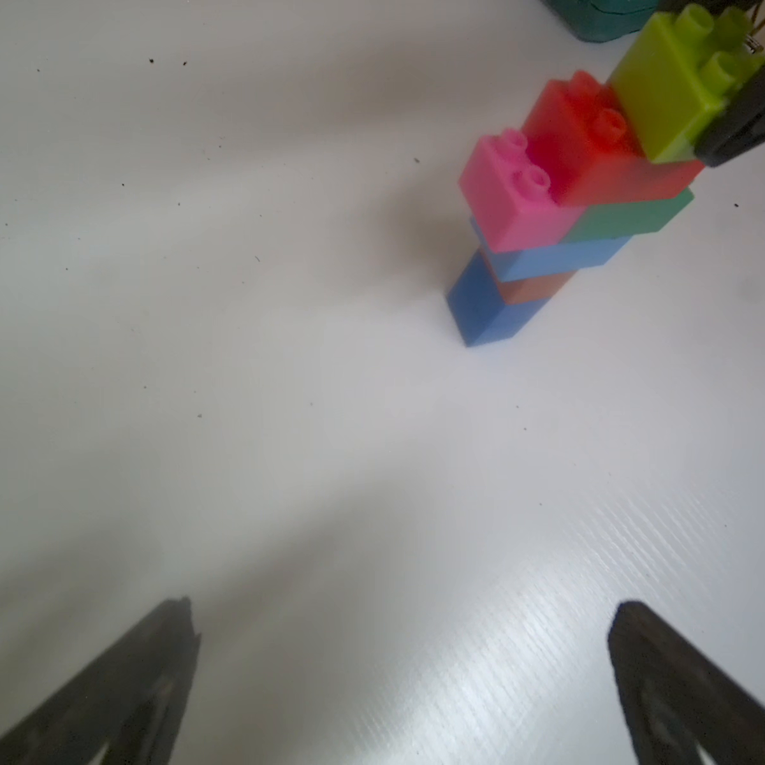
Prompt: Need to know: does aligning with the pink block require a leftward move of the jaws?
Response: nope

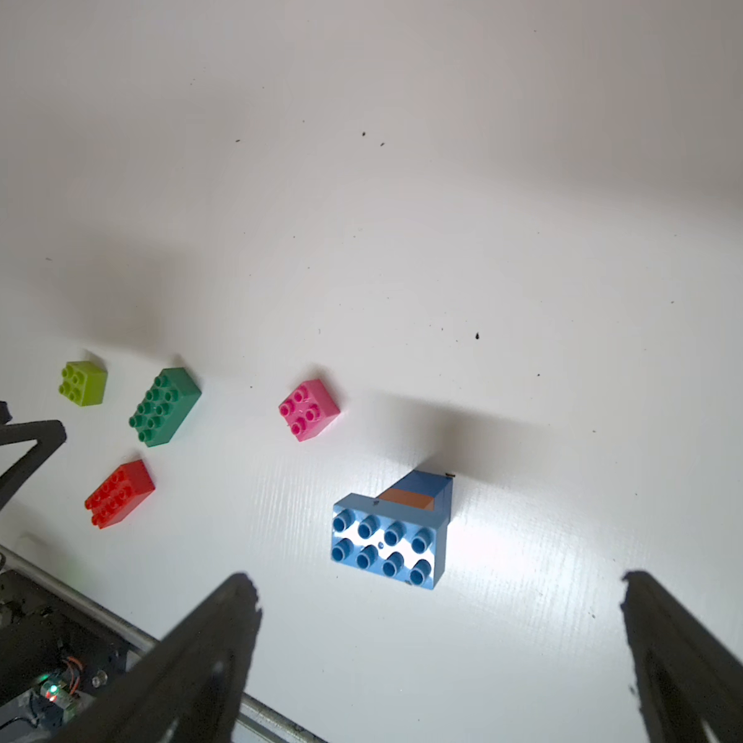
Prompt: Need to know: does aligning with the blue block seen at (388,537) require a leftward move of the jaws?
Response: yep

